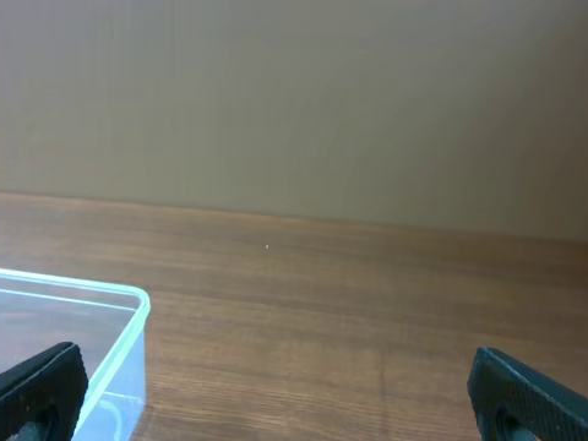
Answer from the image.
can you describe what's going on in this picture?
a mostly bare brown wood-grain surface stretches back to a plain greyish-beige wall. a pale blue, see-through-looking bin with a light rim is partly in view on the left. two dark gripper fingers poke in from the bottom corners, and they aren't holding anything.
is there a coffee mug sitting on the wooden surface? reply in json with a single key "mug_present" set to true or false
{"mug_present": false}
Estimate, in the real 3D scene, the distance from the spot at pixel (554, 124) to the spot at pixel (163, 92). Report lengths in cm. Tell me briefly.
Around 55.5 cm, point to point.
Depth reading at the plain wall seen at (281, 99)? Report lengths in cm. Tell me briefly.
Around 56.6 cm.
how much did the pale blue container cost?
i can't tell what it cost just from a photo.
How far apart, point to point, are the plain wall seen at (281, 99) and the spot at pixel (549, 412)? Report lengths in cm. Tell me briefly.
Just about 54.1 cm.
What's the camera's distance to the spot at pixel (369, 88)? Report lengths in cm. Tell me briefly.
55.5 cm, roughly.
